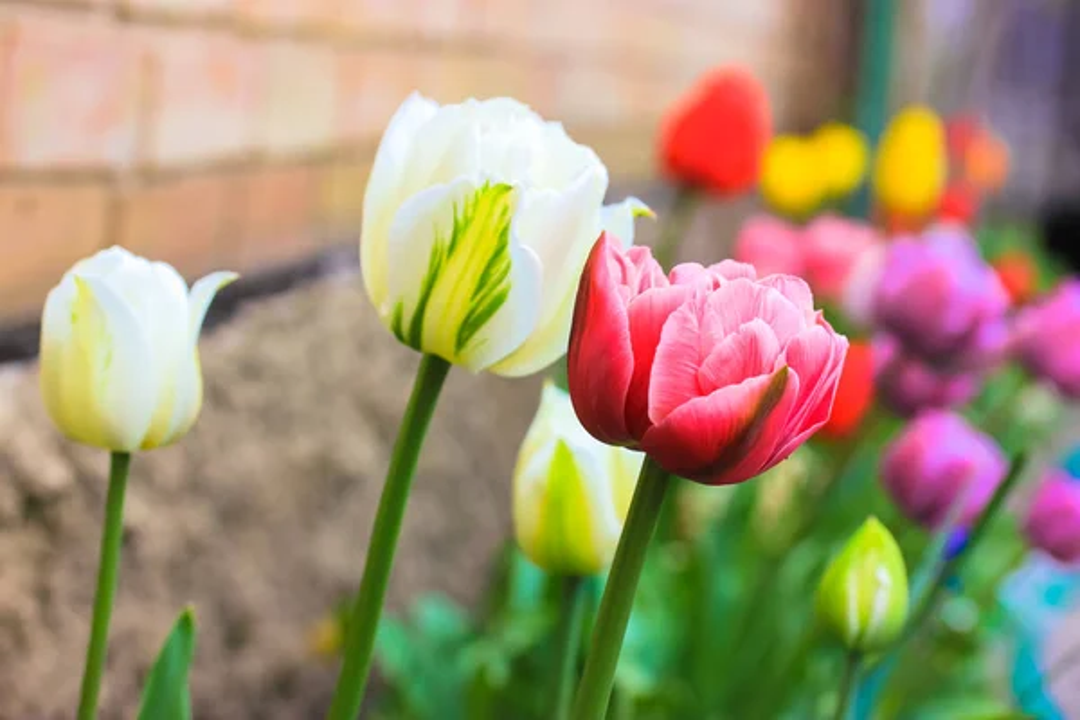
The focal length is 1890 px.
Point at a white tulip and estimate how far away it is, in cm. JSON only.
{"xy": [483, 231], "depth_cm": 46.2}
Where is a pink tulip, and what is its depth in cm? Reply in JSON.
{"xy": [701, 364], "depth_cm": 41.9}
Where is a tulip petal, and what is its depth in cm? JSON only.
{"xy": [602, 348], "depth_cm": 42.2}
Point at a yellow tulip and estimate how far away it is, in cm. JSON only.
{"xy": [569, 490], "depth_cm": 51.6}
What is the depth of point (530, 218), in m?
0.462
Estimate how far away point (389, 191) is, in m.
0.477
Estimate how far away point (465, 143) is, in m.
0.474
